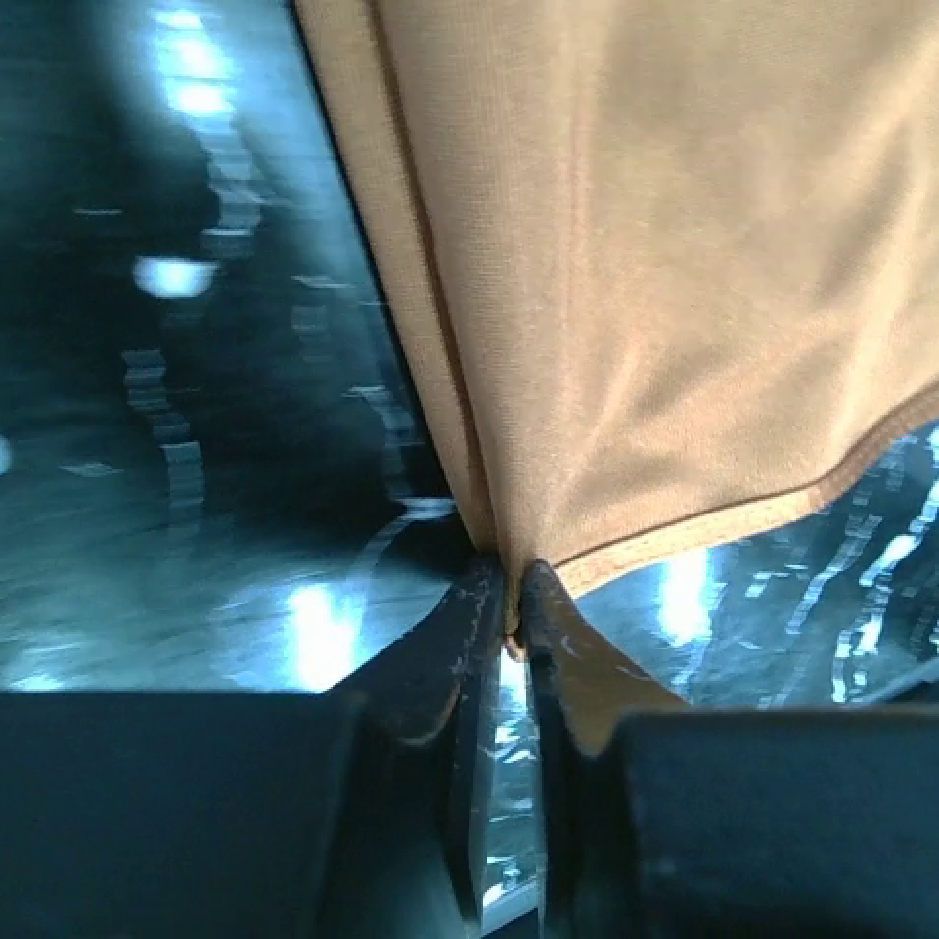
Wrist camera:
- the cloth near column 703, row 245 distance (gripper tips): 7cm
